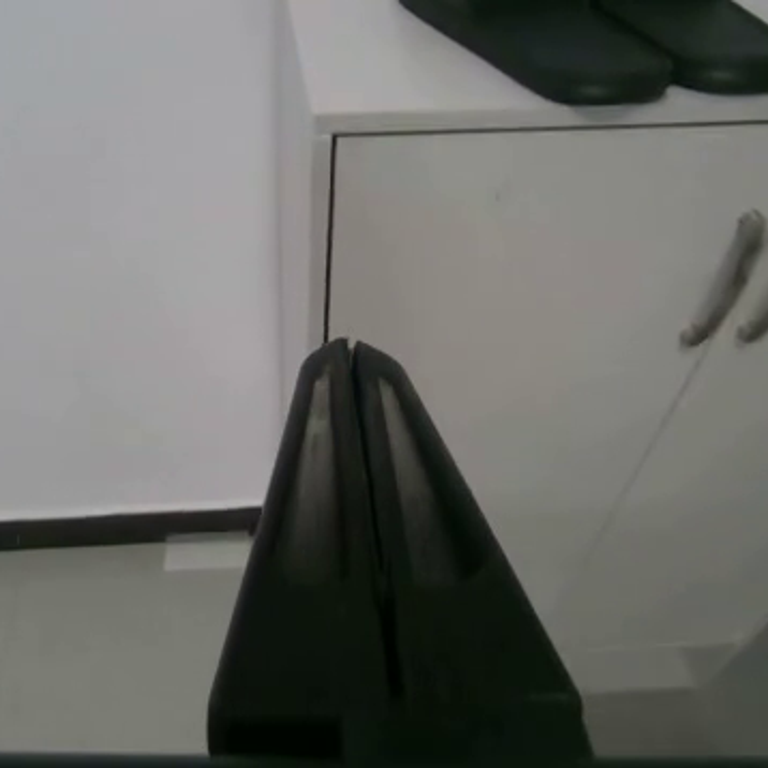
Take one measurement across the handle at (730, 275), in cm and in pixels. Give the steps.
Physical size ≈ 8.0 cm
Edge pixels: (693, 347), (761, 215)
Size in the image = √((761 − 693)² + (347 − 215)²) = 148 px
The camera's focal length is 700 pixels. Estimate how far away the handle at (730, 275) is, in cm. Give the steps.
Depth = focal length × physical size / size in the image = 700 × 8.0 / 148 = 37.8 cm
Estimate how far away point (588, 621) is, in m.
0.657
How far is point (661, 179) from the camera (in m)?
0.327
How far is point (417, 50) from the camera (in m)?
0.335
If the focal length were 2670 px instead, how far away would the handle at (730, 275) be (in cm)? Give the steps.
Depth = focal length × physical size / size in the image = 2670 × 8.0 / 148 = 144.3 cm
